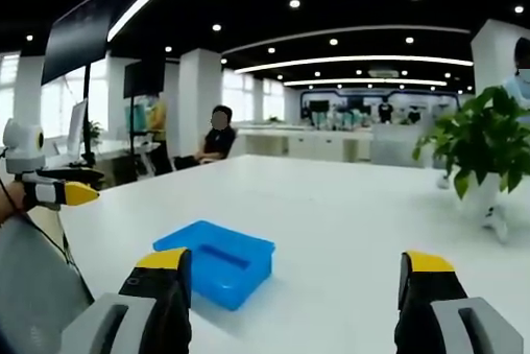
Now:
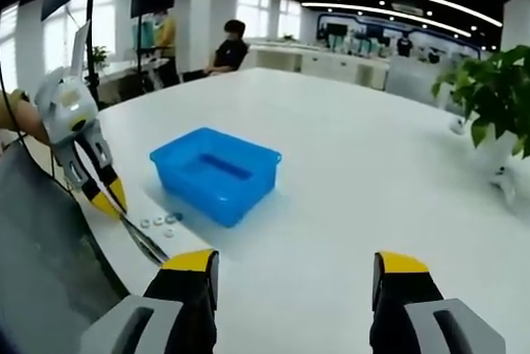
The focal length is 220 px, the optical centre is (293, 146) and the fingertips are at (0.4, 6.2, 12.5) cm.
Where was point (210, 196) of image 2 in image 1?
[213, 284]
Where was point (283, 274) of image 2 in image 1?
[286, 347]
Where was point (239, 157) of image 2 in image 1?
[236, 248]
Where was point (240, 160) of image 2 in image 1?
[237, 250]
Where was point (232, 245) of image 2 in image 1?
[236, 327]
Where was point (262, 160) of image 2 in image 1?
[258, 250]
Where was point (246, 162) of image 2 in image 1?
[243, 252]
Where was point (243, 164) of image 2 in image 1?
[241, 254]
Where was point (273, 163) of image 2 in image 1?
[269, 252]
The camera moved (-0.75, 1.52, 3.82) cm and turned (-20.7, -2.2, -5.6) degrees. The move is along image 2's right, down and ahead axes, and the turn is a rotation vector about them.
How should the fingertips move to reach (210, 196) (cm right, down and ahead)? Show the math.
In image 1: (213, 284)
Lens distortion: too large to triangulate
Depth: about 23.0 cm
Right of the camera: about -9.4 cm
Down from the camera: about 5.6 cm
Offset = (right, down, depth) - fingertips = (-9.4, 5.6, 23.0) - (0.4, 6.2, 12.5) = (-9.8, -0.6, 10.5) cm
Would the fingertips close on that exact spot? no
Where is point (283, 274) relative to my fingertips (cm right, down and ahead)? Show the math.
In image 1: (286, 347)
Lens distortion: too large to triangulate
Depth: about 20.3 cm
Right of the camera: about -1.1 cm
Down from the camera: about 13.4 cm
Offset = (right, down, depth) - fingertips = (-1.1, 13.4, 20.3) - (0.4, 6.2, 12.5) = (-1.5, 7.2, 7.8) cm
Would the fingertips close on that exact spot? no
